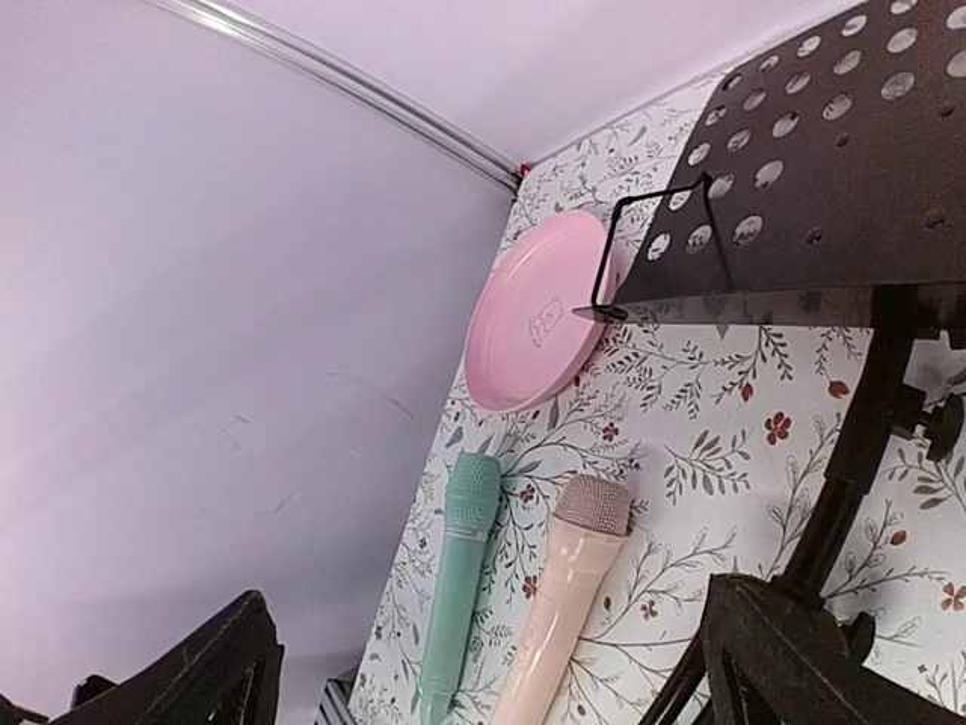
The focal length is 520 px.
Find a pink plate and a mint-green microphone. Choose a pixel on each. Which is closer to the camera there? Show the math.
Pink plate: at (529, 346), depth ~ 46.9 cm
Mint-green microphone: at (474, 479), depth ~ 40.3 cm
Depths: 40.3 < 46.9
Closer: mint-green microphone
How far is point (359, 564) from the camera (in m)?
0.593
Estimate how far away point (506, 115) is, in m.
0.598
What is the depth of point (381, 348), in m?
0.623
